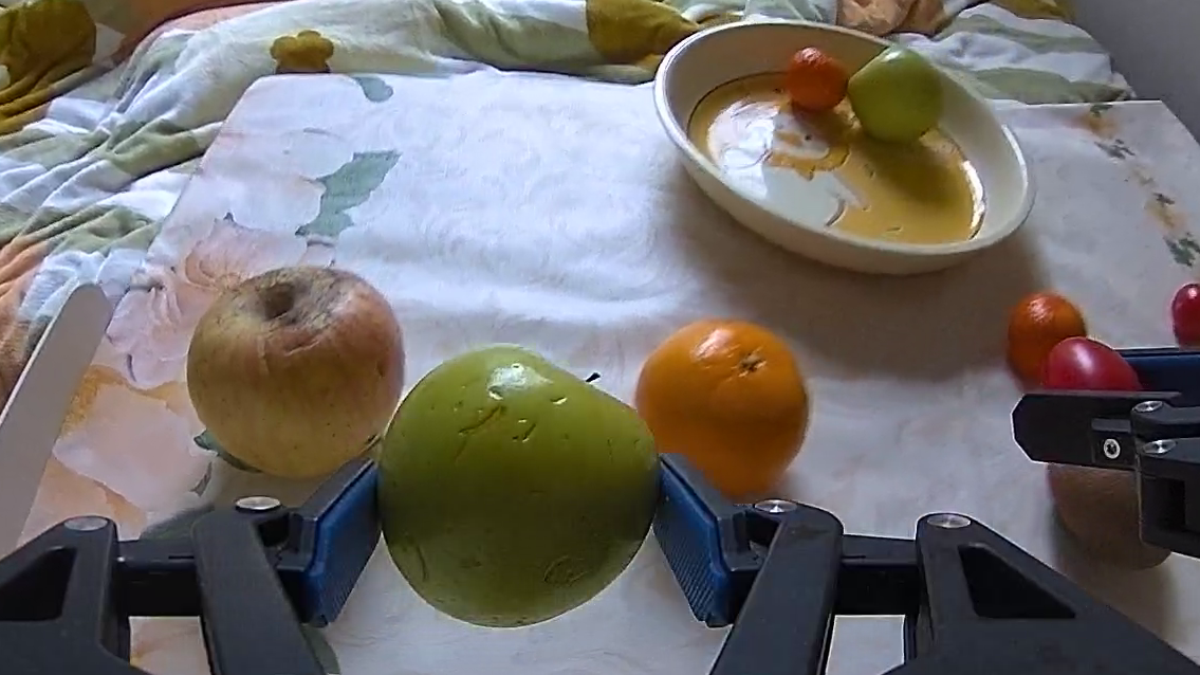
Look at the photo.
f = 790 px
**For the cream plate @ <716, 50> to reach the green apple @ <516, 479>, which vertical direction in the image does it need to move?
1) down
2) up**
1) down

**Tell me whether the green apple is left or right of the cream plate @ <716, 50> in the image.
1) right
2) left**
2) left

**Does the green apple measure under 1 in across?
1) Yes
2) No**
2) No

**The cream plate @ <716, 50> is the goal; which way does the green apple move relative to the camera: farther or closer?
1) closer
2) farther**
2) farther

